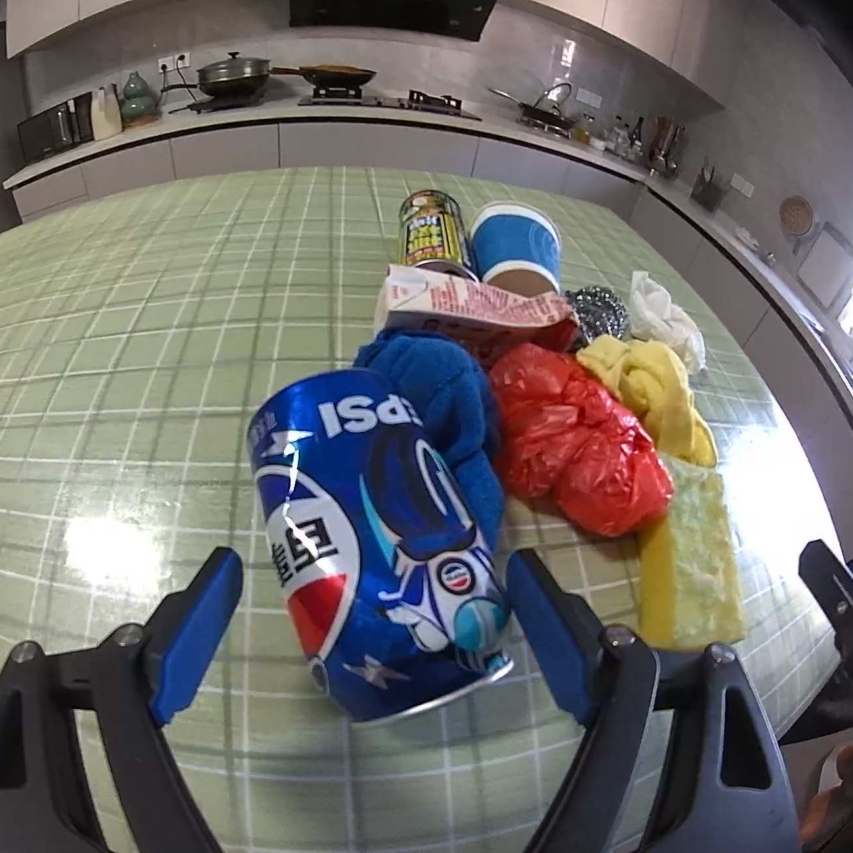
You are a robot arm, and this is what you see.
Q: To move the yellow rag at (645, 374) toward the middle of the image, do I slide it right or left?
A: left
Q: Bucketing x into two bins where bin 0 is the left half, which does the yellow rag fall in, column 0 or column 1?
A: column 1
